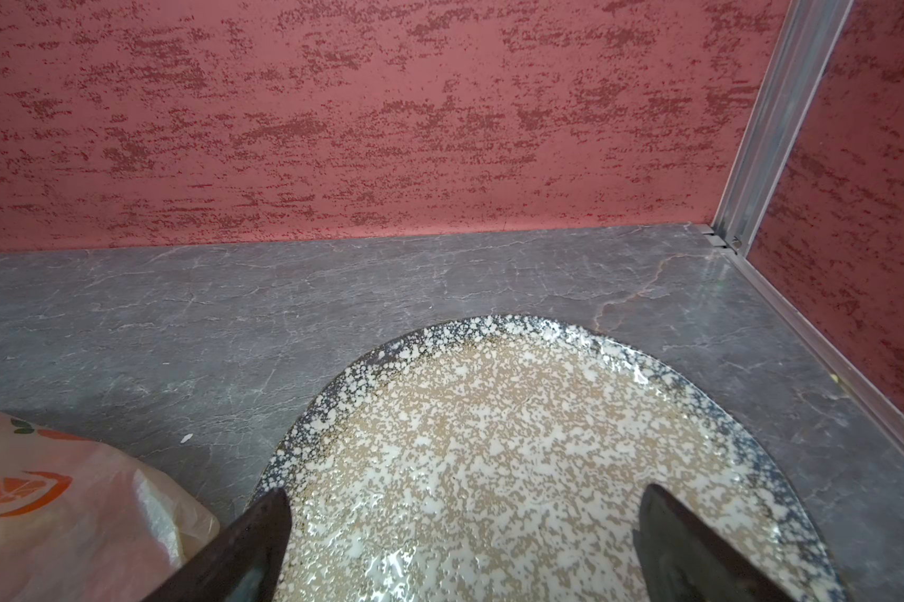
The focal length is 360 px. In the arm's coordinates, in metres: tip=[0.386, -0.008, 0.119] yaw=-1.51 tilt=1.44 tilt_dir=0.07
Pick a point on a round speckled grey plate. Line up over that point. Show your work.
Round speckled grey plate: pixel (497, 419)
Where the gripper would land: below the picture
Offset right in the picture ≈ 0.016 m
Offset up in the picture ≈ 0.103 m
Picture right, in the arm's axes = (cos(yaw), sin(yaw)) = (cos(-1.51), sin(-1.51)) = (0.061, -0.998)
Picture up, in the arm's axes = (-sin(yaw), cos(yaw)) = (0.998, 0.061)
Move = offset right × picture right + offset up × picture up = 0.016 × (0.061, -0.998) + 0.103 × (0.998, 0.061) = (0.104, -0.010) m
New position = tip + move = (0.386, -0.008) + (0.104, -0.010) = (0.490, -0.018) m
Distance to move = √(0.104² + (-0.010)²) = 0.104 m
Lined up before moving (within 0.02 m)? 0.104 ≥ 0.02, so no
